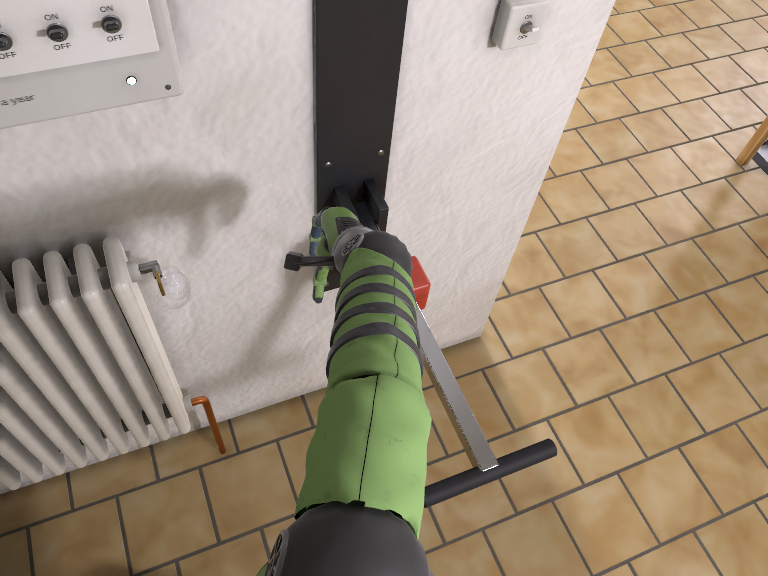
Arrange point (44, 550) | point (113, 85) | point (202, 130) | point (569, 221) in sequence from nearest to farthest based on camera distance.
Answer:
point (113, 85)
point (202, 130)
point (44, 550)
point (569, 221)

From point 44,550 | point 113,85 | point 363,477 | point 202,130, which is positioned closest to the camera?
point 363,477

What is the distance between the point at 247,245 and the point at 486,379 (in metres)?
0.982

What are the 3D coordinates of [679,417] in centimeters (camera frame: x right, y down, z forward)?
(88.1, 38.6, 195.1)

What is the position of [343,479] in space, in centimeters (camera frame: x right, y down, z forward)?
(-2.6, 12.1, 41.5)

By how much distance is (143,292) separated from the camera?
1.252m

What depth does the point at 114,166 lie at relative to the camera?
989 mm

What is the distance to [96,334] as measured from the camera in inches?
45.24

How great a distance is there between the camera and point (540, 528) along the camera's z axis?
173.5 centimetres

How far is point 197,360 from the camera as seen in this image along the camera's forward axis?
1.523 m

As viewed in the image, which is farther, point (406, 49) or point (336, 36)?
point (406, 49)

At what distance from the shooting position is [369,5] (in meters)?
0.921

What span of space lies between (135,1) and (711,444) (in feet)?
6.166

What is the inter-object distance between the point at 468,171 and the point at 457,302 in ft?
1.773

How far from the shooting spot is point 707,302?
2.201m

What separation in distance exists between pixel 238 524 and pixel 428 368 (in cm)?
90.8

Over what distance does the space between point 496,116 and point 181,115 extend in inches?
23.02

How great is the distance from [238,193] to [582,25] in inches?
26.11

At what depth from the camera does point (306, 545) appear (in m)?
0.382

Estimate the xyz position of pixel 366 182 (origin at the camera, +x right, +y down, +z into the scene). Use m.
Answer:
(-0.032, -0.196, 1.215)

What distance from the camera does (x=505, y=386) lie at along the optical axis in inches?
77.28

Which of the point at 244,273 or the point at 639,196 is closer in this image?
the point at 244,273

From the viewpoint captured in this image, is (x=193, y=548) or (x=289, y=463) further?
(x=289, y=463)
